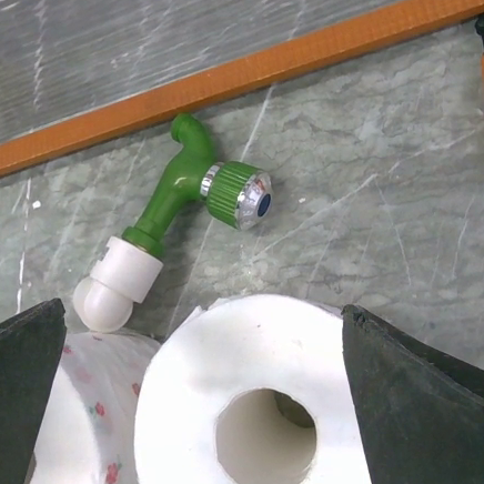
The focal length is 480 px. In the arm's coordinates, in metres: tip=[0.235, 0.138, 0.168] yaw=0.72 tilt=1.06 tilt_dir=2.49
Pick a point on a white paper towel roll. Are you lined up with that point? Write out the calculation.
White paper towel roll: pixel (233, 465)
Spot straight below the gripper: (241, 315)
Gap right in the image ~ -0.004 m
Gap up in the image ~ -0.058 m
Image right, in the arm's axes = (cos(yaw), sin(yaw)) = (cos(0.72), sin(0.72)) = (0.752, 0.659)
Image up, in the arm's axes = (-sin(yaw), cos(yaw)) = (-0.659, 0.752)
Move = gap right * image right + gap up * image up = -0.004 * (0.752, 0.659) + (-0.058) * (-0.659, 0.752) = (0.035, -0.046) m
Target = tip + move = (0.235, 0.138) + (0.035, -0.046) = (0.270, 0.092) m
Length of the move = sqrt(0.035**2 + (-0.046)**2) = 0.058 m
Lined up (within 0.02 m)? 0.058 >= 0.02, so no
